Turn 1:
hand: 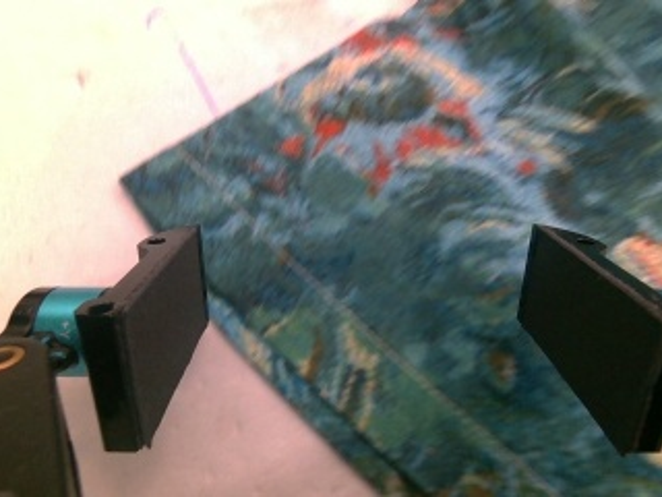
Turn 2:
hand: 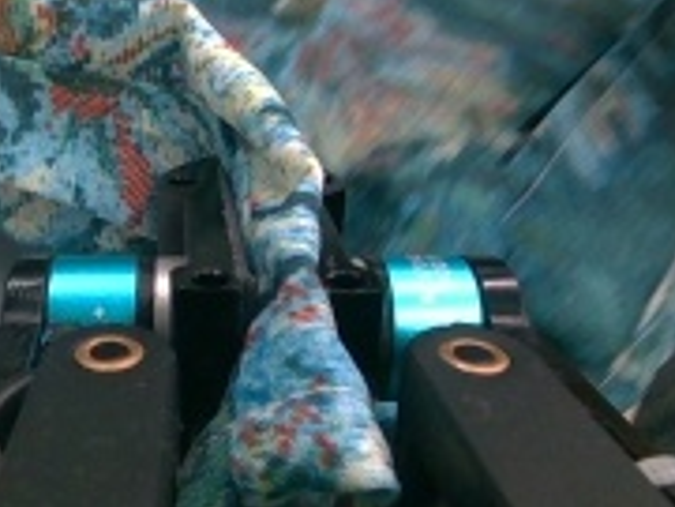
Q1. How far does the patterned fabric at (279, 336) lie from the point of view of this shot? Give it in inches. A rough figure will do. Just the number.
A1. 3

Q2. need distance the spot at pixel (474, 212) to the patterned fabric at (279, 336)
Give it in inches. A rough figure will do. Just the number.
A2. 4

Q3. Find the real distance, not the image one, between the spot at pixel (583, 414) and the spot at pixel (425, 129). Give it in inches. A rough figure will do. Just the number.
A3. 5

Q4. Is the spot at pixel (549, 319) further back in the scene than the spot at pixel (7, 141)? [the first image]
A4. no

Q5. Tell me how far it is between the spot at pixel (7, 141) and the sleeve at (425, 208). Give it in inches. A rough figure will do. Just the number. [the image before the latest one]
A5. 5

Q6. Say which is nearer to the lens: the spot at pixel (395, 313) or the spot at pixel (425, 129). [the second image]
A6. spot at pixel (395, 313)

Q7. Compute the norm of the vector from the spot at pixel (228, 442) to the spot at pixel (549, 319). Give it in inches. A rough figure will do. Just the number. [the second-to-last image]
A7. 3

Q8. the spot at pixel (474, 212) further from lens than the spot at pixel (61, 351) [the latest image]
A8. yes

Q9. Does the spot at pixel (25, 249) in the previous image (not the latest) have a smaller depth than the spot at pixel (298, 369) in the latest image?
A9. no

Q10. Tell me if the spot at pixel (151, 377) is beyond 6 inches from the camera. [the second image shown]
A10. no

